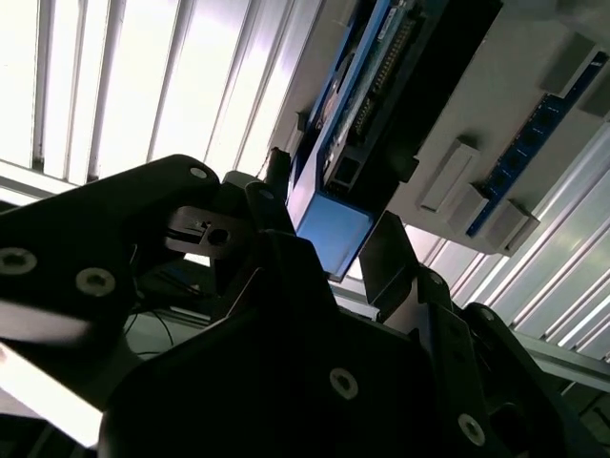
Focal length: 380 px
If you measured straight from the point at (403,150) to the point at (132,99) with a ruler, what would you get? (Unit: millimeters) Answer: It comes to 214 millimeters.
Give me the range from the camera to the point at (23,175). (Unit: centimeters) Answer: Its depth is about 28.5 centimeters.
